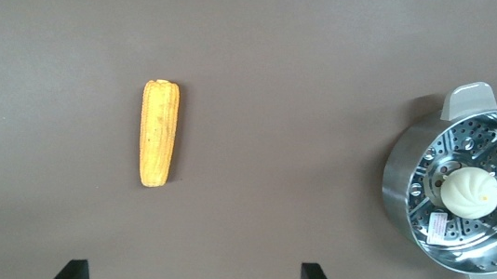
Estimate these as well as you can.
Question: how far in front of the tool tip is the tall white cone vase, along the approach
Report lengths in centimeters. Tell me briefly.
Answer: This image doesn't seem to have a tall white cone vase in it.

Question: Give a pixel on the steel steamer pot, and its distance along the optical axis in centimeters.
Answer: [401, 195], 51.0 cm

